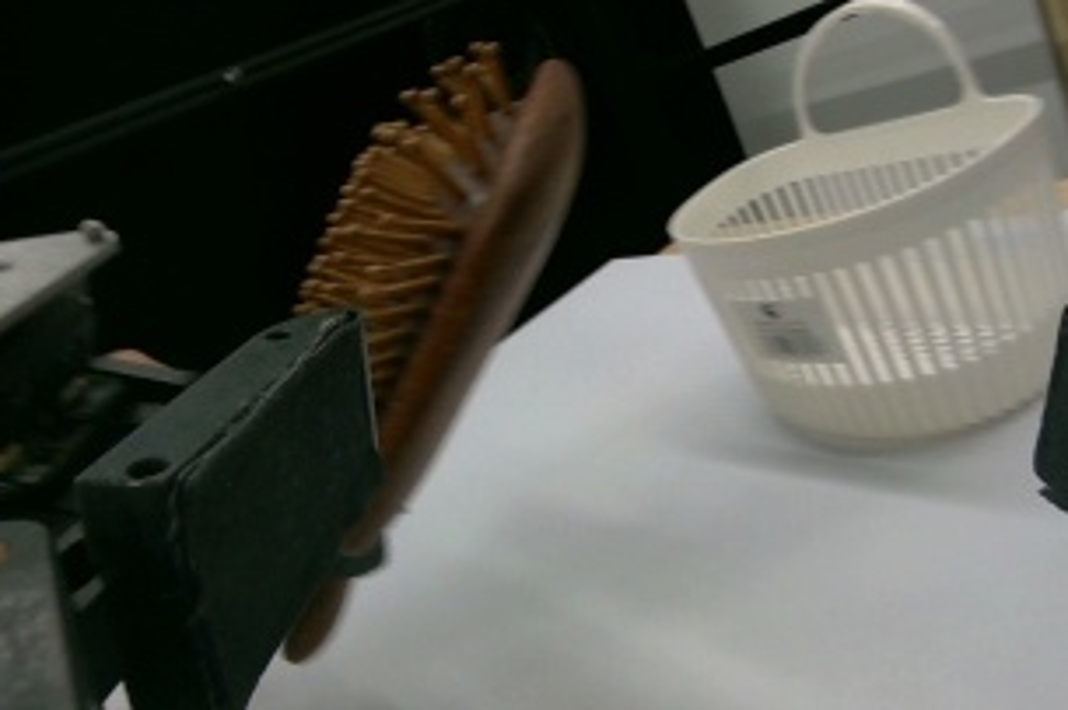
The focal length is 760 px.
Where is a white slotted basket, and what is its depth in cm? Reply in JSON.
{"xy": [877, 246], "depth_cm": 25.7}
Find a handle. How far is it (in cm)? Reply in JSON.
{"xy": [880, 5], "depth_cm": 31.5}
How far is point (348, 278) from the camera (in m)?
0.189
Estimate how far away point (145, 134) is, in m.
1.184
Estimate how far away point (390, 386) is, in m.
0.167
